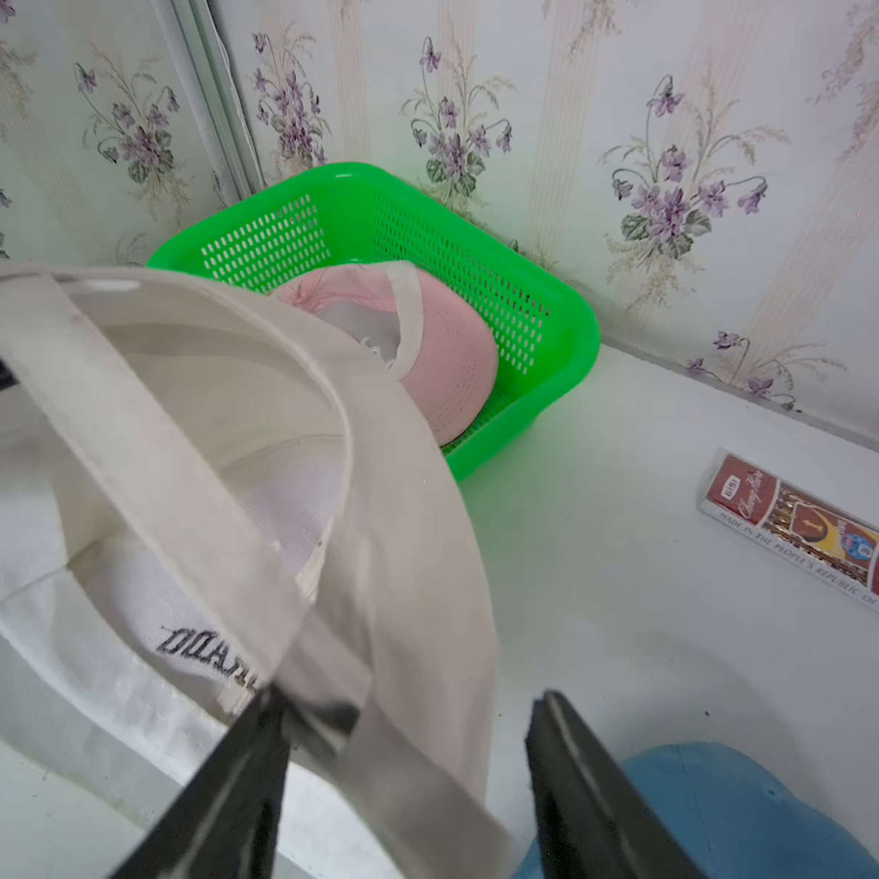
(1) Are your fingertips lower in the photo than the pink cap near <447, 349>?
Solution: Yes
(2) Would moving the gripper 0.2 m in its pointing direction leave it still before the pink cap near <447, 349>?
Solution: Yes
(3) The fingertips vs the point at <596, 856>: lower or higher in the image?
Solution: Higher
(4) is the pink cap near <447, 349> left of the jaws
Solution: No
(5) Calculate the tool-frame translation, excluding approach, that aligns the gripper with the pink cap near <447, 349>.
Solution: Right: 0.040 m / down: 0.050 m
